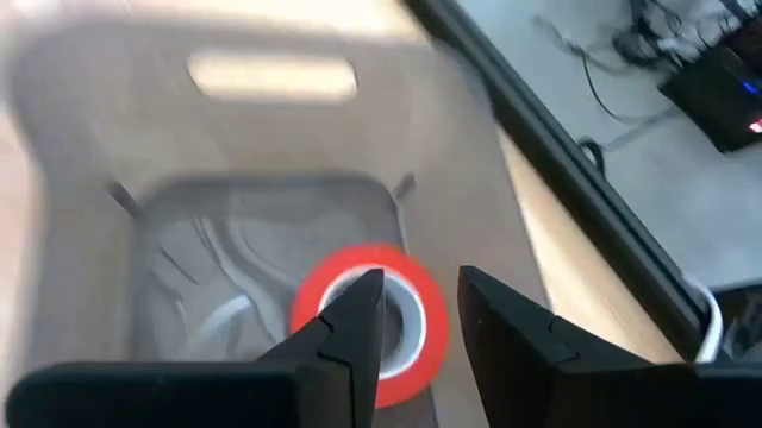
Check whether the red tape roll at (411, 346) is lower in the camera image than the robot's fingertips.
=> yes
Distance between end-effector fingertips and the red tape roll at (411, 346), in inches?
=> about 2.1 in
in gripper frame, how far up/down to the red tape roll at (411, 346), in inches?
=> down 1.8 in
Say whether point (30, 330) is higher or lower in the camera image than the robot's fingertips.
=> lower
